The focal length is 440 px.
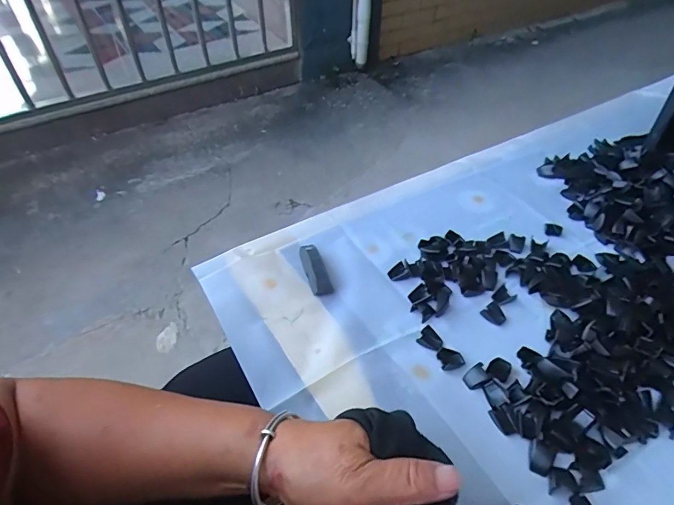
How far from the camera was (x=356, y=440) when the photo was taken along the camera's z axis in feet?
0.82

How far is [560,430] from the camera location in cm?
35.1

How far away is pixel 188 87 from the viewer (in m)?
1.54

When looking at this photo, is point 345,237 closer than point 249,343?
No

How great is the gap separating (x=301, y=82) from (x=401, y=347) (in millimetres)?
1574

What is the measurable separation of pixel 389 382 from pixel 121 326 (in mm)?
852

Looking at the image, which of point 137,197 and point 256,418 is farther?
point 137,197

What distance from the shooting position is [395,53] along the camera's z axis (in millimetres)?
1982

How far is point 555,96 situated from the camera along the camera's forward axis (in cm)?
164.5

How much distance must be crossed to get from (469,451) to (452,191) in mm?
352

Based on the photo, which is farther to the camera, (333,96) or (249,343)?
(333,96)

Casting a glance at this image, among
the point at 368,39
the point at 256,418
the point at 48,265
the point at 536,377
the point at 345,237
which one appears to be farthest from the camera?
the point at 368,39

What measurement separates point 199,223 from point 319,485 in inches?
43.41

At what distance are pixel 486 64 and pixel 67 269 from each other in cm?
176.8

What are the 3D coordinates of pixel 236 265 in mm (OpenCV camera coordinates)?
(-115, 15, 498)

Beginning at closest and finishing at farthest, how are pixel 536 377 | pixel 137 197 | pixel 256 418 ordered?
pixel 256 418, pixel 536 377, pixel 137 197

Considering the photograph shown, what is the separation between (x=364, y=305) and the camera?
45.7cm

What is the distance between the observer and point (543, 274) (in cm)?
47.9

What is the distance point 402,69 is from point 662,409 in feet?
5.98

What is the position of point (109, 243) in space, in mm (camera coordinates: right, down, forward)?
(-651, -26, 1243)

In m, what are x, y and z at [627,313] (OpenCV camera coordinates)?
(0.276, 0.058, 0.413)

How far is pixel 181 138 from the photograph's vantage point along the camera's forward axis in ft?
5.03

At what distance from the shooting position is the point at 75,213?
4.116 ft
